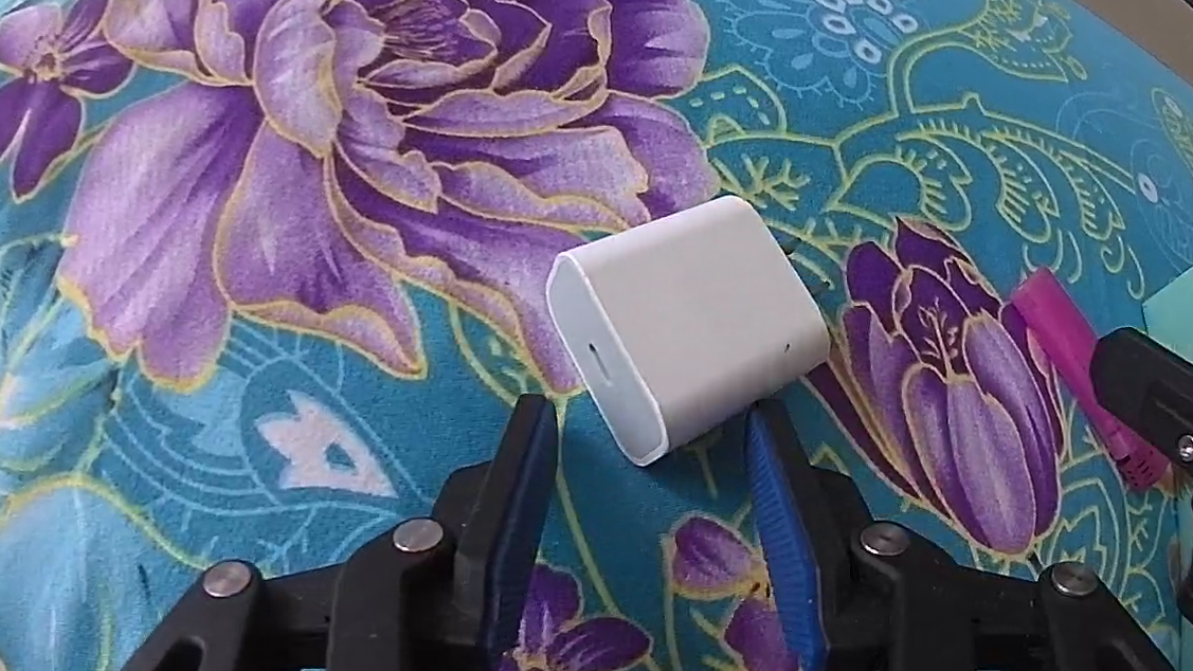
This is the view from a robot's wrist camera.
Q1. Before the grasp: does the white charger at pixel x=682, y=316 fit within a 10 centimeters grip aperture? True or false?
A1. True.

